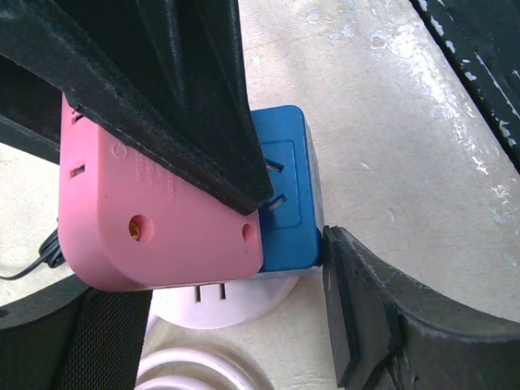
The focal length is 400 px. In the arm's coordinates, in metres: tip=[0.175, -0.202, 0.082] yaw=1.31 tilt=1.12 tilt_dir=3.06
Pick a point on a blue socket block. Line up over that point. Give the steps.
Blue socket block: at (289, 214)
Spot straight below the gripper: (246, 237)
Error right in the picture: about 0.020 m
Error up in the picture: about 0.005 m
Picture right, in the arm's axes = (cos(yaw), sin(yaw)) = (cos(1.31), sin(1.31)) = (0.258, 0.966)
Picture up, in the arm's axes = (-sin(yaw), cos(yaw)) = (-0.966, 0.258)
Move = error right * picture right + error up * picture up = 0.020 * (0.258, 0.966) + 0.005 * (-0.966, 0.258) = (0.000, 0.021) m
Goal = tip + move = (0.175, -0.202) + (0.000, 0.021) = (0.175, -0.181) m
Distance to move = sqrt(0.000^2 + 0.021^2) = 0.021 m
Already lined up (within 0.02 m)? 0.021 >= 0.02, so no
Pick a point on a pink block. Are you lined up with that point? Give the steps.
Pink block: at (195, 242)
Spot straight below the gripper: (246, 237)
Error right in the picture: about 0.009 m, after correcting for the viewing angle (in raw pixels, the point is left of the landing spot)
Error up in the picture: about -0.006 m
Picture right, in the arm's axes = (cos(yaw), sin(yaw)) = (cos(1.31), sin(1.31)) = (0.258, 0.966)
Picture up, in the arm's axes = (-sin(yaw), cos(yaw)) = (-0.966, 0.258)
Move = error right * picture right + error up * picture up = 0.009 * (0.258, 0.966) + (-0.006) * (-0.966, 0.258) = (0.008, 0.007) m
Goal = tip + move = (0.175, -0.202) + (0.008, 0.007) = (0.183, -0.195) m
Distance to move = sqrt(0.008^2 + 0.007^2) = 0.011 m
Lined up (within 0.02 m)? 0.011 < 0.02, so yes
